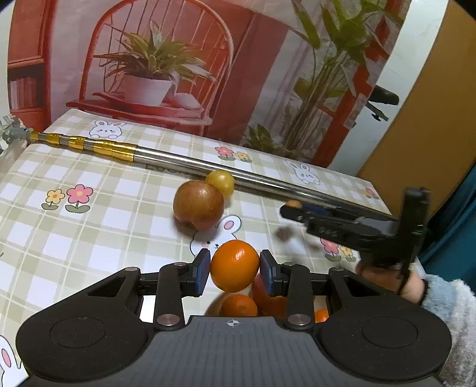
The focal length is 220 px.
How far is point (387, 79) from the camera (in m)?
0.83
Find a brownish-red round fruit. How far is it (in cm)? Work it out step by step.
Location: (199, 203)
Opposite edges: (175, 193), (221, 215)
Size in pixels = √((221 - 175)² + (215 - 193)²) = 51 px
Actual size ≈ 6.3 cm
Distance from the camera = focal length × actual size / size in pixels = 220 × 6.3 / 51 = 27.2 cm
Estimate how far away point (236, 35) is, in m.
0.47
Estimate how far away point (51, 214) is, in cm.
21.8
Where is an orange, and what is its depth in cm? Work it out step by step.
Location: (235, 262)
Opposite edges: (220, 288), (247, 243)
Size in pixels = √((247 - 220)² + (288 - 243)²) = 52 px
Actual size ≈ 3.4 cm
Distance from the camera = focal length × actual size / size in pixels = 220 × 3.4 / 52 = 14.4 cm
